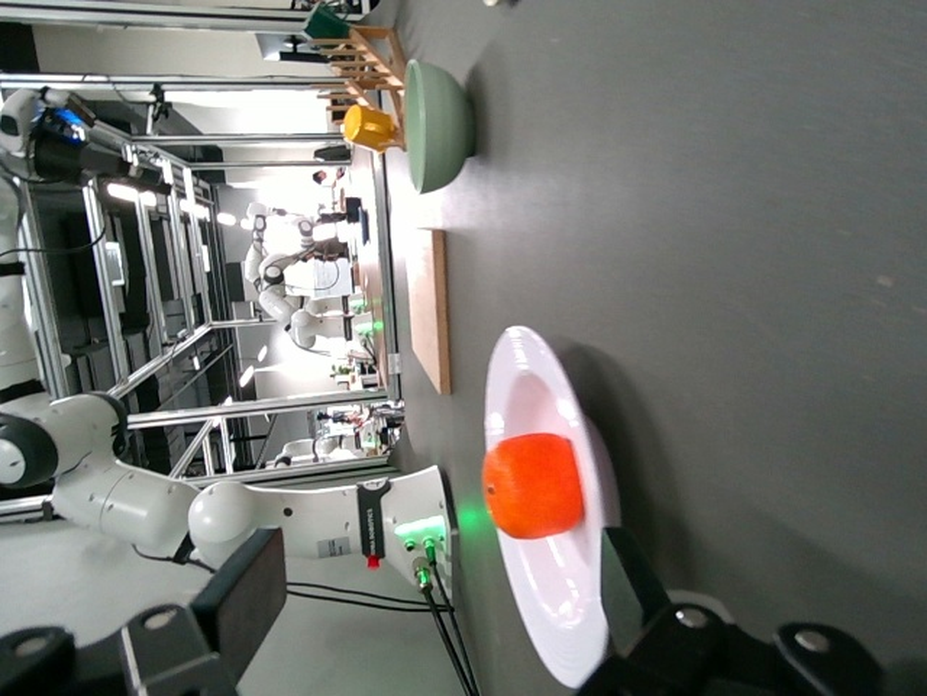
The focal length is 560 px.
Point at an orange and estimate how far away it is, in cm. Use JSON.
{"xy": [532, 492], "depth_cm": 33.3}
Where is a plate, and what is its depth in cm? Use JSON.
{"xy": [552, 572], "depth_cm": 38.2}
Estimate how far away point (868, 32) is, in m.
0.145
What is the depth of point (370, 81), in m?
1.062
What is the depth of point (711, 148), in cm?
20.7
